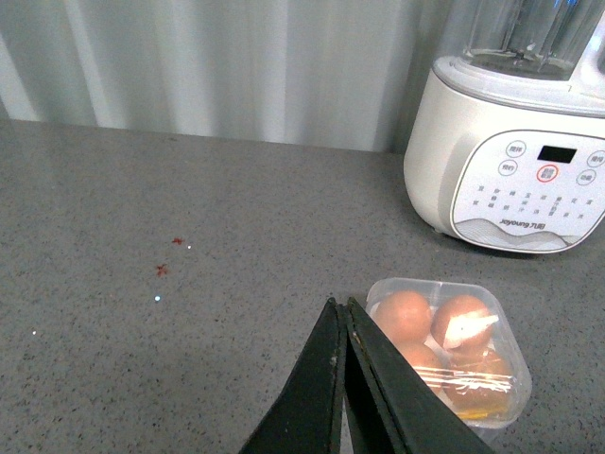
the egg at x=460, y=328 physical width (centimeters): 4.0
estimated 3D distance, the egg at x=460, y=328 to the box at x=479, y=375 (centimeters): 3.9
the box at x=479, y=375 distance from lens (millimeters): 228
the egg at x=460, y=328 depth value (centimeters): 26.1
